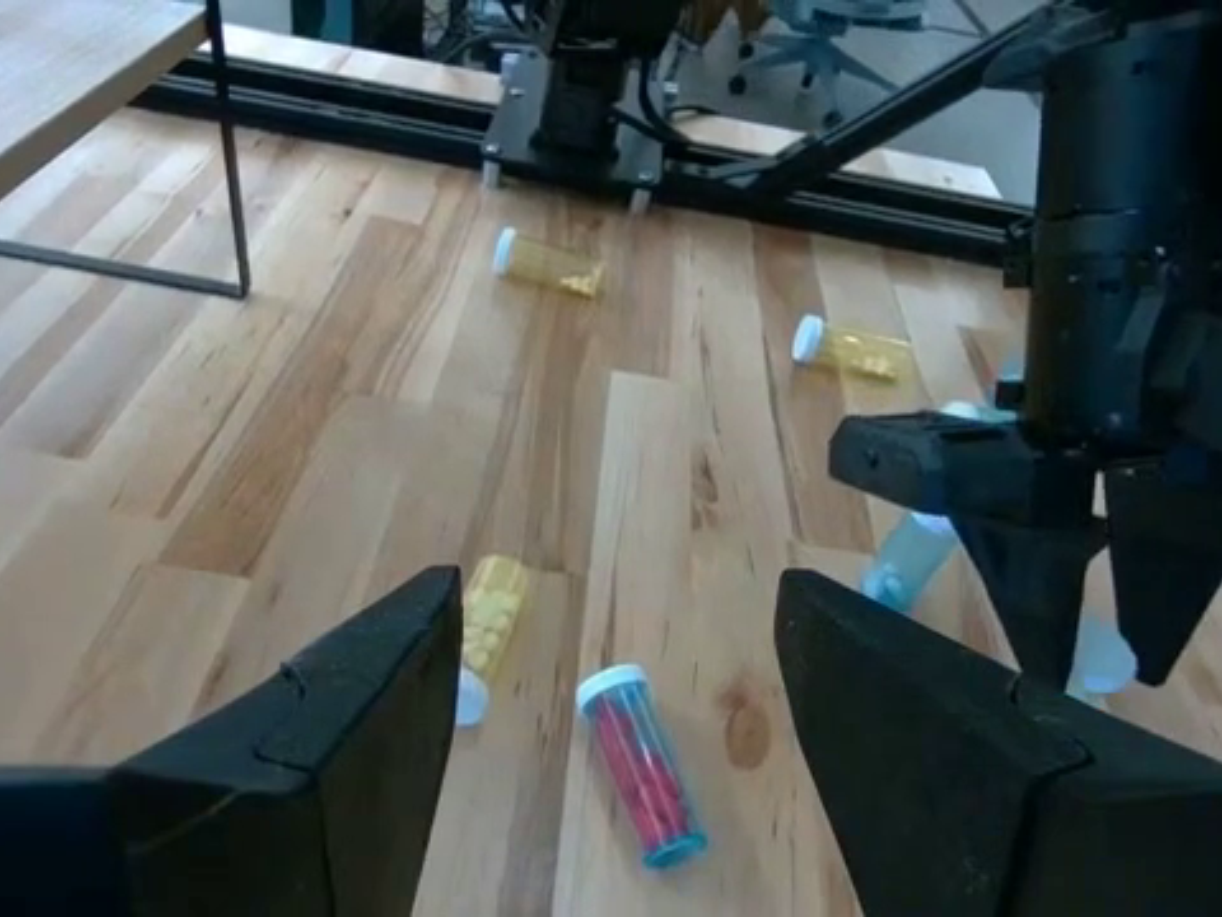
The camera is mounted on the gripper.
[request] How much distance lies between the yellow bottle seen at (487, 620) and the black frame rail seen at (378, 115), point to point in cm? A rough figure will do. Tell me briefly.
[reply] Just about 42 cm.
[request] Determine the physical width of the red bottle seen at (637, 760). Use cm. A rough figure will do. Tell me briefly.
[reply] Around 2 cm, I'd say.
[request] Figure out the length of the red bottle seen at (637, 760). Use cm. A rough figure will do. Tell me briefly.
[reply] I'd guess 6 cm.
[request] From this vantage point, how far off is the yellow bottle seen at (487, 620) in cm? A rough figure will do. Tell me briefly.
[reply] About 32 cm.
